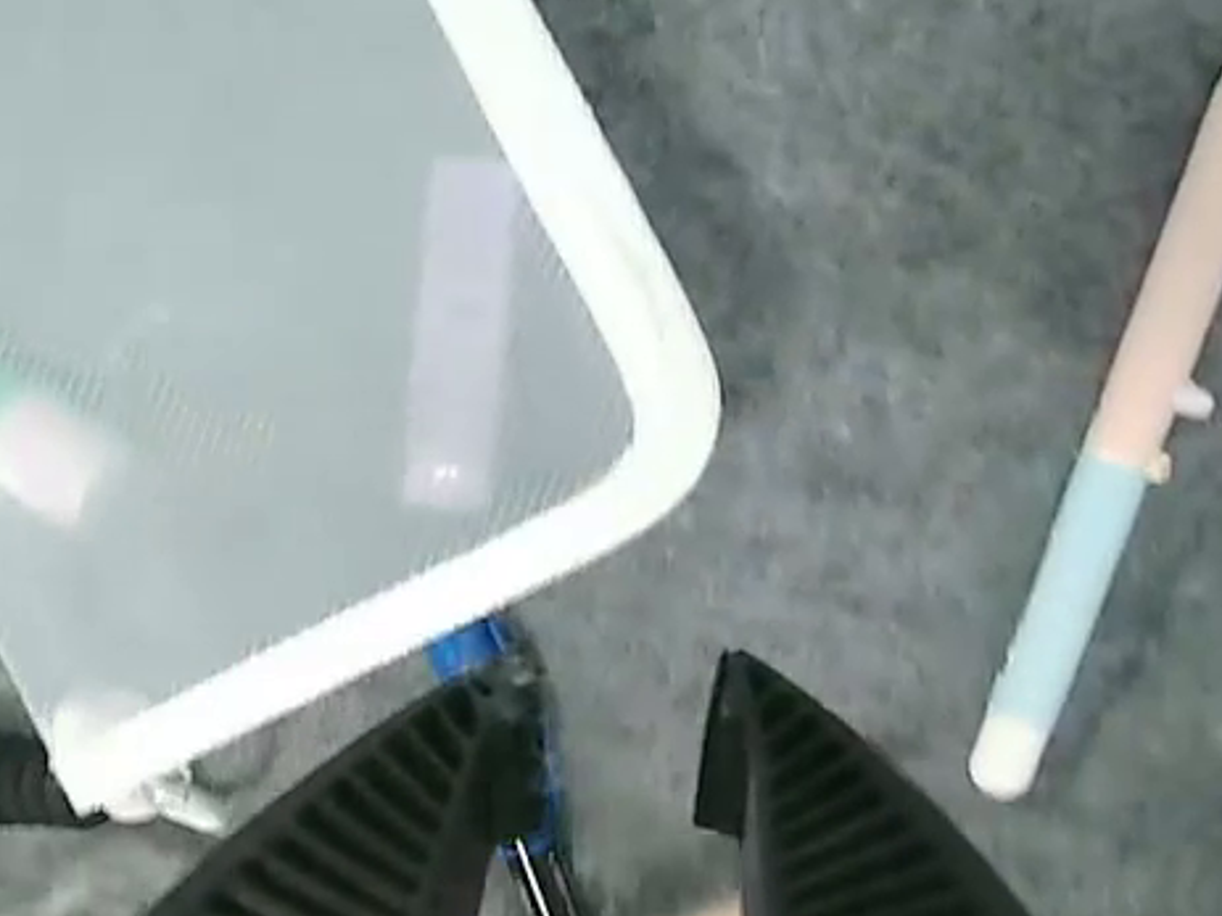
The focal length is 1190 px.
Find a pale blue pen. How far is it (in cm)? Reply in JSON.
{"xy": [1149, 392], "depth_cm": 20.4}
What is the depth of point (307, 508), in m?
0.230
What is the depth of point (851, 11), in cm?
21.0
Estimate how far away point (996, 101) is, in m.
0.208
